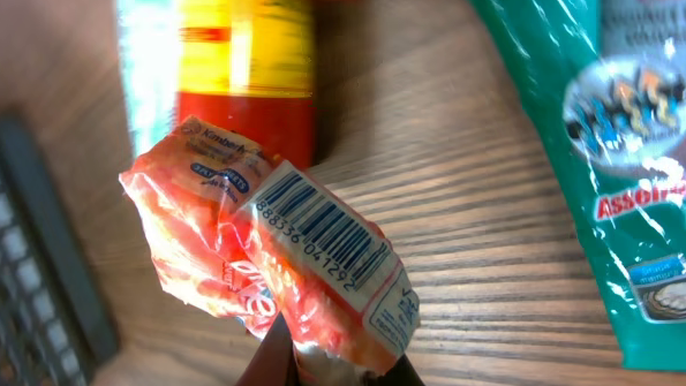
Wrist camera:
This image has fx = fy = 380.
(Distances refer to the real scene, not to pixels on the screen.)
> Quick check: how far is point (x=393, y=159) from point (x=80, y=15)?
approx. 275 mm
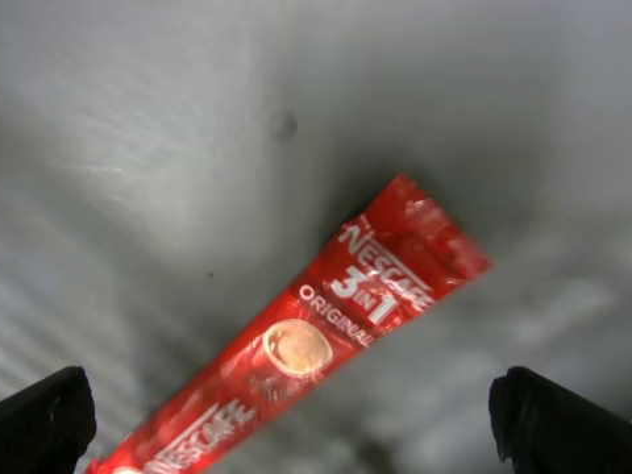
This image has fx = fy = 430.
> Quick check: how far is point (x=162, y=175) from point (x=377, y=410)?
approx. 92 mm
